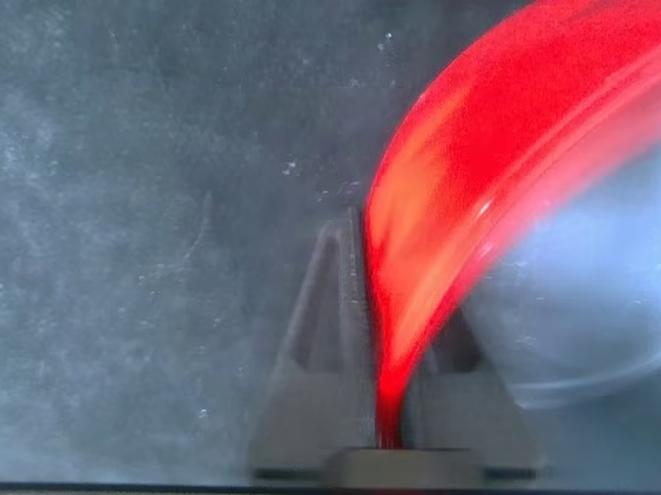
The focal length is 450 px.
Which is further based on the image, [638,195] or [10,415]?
[10,415]

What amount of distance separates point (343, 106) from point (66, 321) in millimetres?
111

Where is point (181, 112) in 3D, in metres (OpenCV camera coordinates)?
(-0.038, -0.034, 0.114)

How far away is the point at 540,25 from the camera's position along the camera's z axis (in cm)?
10.5

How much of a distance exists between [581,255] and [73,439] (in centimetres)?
19.6

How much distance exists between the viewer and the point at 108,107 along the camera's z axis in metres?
0.11

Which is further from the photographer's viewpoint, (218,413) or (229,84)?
(218,413)

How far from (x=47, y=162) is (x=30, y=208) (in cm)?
1.6

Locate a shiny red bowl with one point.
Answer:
[517, 151]

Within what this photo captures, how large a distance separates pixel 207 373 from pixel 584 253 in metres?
0.13

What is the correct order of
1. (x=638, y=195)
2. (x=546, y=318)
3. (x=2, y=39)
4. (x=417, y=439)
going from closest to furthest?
(x=417, y=439) → (x=2, y=39) → (x=638, y=195) → (x=546, y=318)

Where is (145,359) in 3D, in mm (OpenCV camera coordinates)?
(-63, 38, 153)

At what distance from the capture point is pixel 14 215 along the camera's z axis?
0.416ft

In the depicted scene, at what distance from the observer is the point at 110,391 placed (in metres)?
0.16

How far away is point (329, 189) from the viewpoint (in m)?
0.12

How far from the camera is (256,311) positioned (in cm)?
14.4

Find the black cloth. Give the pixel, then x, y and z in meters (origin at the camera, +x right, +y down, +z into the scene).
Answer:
[103, 208], at (-0.064, -0.011, 0.126)

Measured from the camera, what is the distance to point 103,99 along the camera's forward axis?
11.2cm

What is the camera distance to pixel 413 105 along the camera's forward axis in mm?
114
